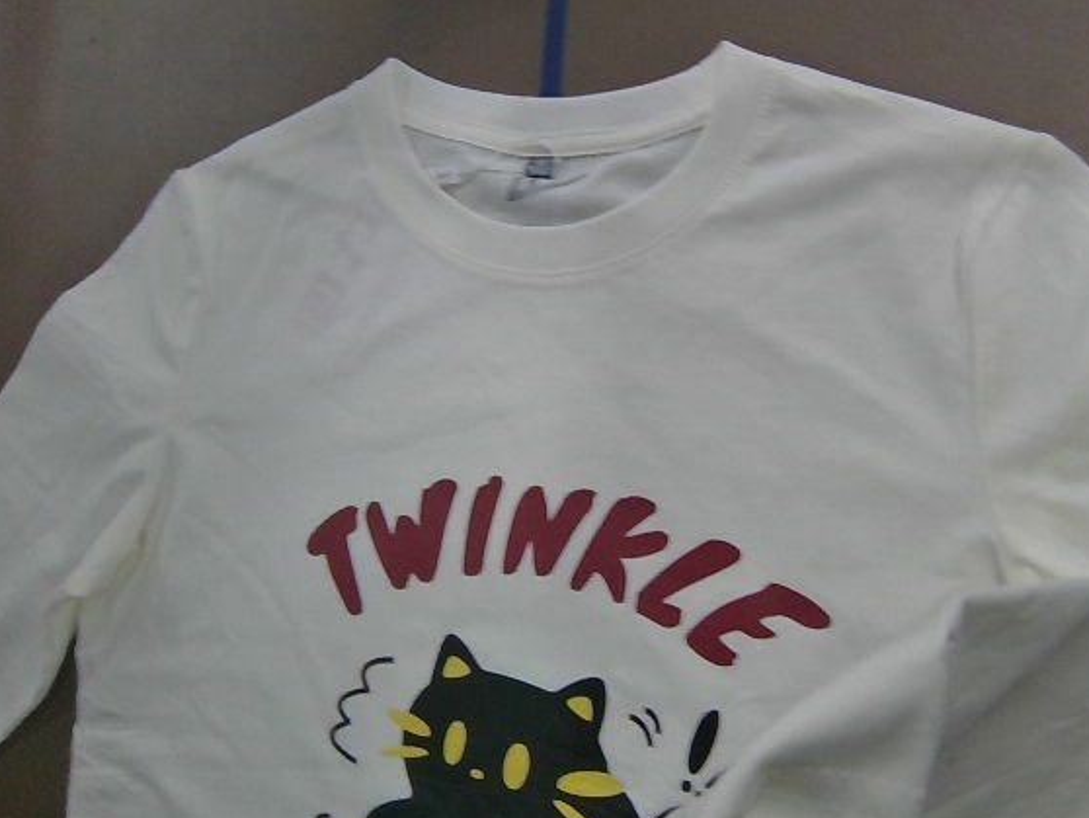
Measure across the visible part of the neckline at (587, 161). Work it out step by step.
True size ~ 18.1 cm
Edge pixels: (372, 173), (740, 154)
Size in pixels = sqrt((740 - 372)**2 + (173 - 154)**2) = 368 px
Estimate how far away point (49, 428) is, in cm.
48.5
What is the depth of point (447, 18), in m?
0.444
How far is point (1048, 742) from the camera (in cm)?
26.3
